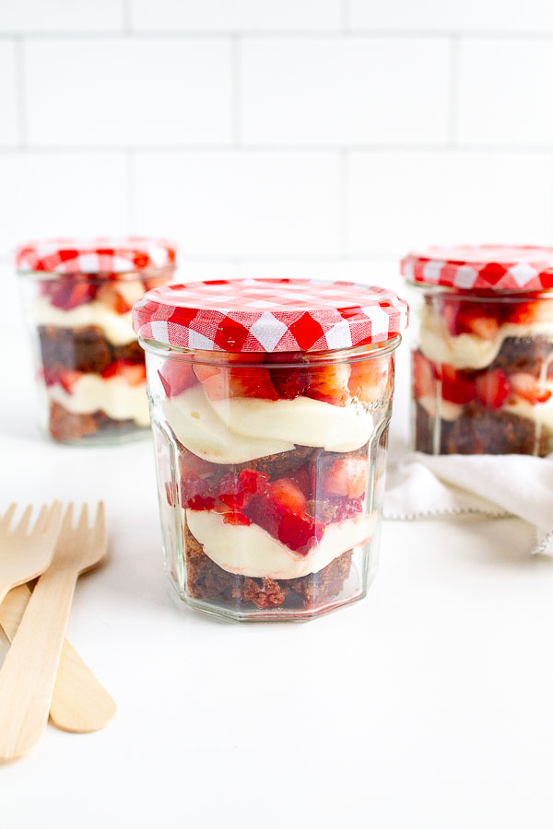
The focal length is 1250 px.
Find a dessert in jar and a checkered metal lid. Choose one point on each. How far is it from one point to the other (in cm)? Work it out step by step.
Dessert in jar: pixel (271, 439), depth ≈ 38.1 cm
Checkered metal lid: pixel (269, 314), depth ≈ 37.3 cm
Gap in the image plane ≈ 3.7 cm
Depth gap = 38.1 − 37.3 = 0.8 cm
Straight-line distance = √(gap in the image plane² + depth gap²) = √(3.7² + 0.8²) = 3.8 cm
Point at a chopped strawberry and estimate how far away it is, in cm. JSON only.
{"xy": [236, 382], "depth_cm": 37.9}
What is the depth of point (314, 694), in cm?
36.4
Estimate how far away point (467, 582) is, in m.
0.432
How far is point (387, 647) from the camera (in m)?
0.389
